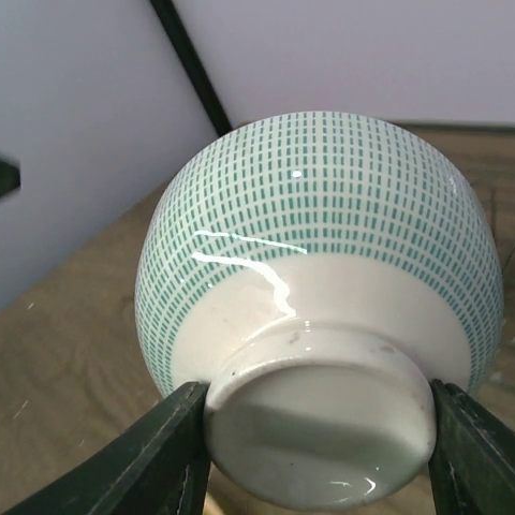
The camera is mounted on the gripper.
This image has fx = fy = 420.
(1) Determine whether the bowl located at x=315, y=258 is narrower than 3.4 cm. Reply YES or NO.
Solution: NO.
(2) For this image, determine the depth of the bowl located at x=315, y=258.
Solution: The bowl located at x=315, y=258 sits 8.3 cm from the camera.
